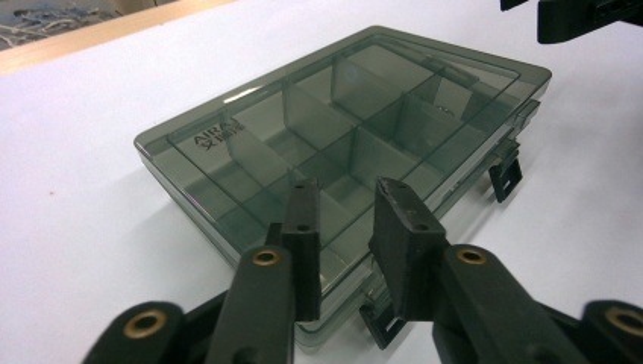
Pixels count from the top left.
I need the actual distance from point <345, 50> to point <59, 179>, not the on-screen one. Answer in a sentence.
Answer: The straight-line distance between point <345, 50> and point <59, 179> is 8.3 inches.
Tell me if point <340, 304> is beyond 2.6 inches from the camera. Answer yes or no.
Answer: Yes.
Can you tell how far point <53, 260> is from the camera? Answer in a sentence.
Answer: Point <53, 260> lies at roughly 6.8 inches from the camera.
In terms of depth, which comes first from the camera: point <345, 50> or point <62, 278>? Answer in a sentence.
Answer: When point <345, 50> and point <62, 278> are compared by distance to the camera, the closer is point <62, 278>.
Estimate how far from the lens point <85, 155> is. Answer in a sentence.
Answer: The distance between the lens and point <85, 155> is 8.7 inches.
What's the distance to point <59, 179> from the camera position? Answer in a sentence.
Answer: The camera's distance to point <59, 179> comes out to 8.2 inches.
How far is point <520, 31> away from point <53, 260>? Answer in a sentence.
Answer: A string stretched from point <520, 31> to point <53, 260> would measure 18.4 inches.
